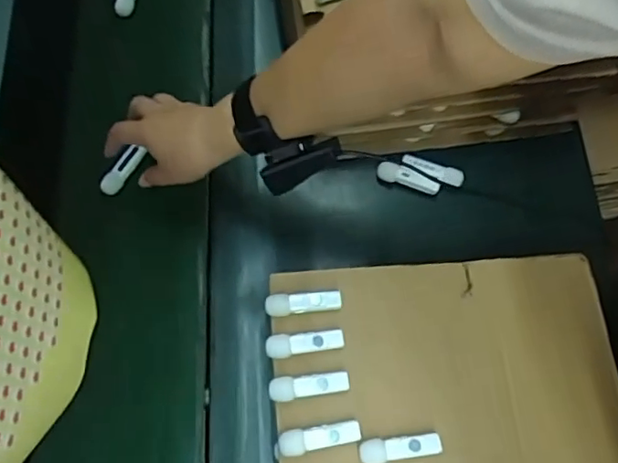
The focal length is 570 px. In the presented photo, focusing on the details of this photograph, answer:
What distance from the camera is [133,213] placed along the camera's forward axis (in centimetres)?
58.2

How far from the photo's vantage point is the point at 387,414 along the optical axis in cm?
47.4

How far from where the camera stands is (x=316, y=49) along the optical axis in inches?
14.30

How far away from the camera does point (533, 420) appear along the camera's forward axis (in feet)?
1.61

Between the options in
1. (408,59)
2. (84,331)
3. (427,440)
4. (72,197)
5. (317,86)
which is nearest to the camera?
(84,331)

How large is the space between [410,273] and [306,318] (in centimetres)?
10.3

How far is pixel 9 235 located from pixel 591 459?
1.588 feet

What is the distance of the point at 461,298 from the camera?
1.678ft

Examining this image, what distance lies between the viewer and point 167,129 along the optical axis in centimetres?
51.2

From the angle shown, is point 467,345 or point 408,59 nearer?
point 408,59

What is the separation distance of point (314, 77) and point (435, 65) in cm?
8.4

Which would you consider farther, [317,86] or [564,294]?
[564,294]

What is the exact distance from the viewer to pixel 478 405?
486 mm

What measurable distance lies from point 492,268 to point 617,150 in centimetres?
42.4

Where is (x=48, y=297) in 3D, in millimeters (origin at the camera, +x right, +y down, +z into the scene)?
(-95, 24, 207)

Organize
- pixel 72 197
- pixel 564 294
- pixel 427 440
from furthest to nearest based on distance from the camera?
pixel 72 197 → pixel 564 294 → pixel 427 440

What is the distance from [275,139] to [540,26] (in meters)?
0.23

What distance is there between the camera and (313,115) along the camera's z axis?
1.373 ft

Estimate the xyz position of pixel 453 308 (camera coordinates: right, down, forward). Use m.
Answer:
(0.130, 0.069, 0.509)

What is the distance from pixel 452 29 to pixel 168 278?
391 mm

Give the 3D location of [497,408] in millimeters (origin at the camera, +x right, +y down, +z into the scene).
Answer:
(162, 152, 489)

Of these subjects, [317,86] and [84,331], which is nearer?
[84,331]

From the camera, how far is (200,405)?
53.4 cm
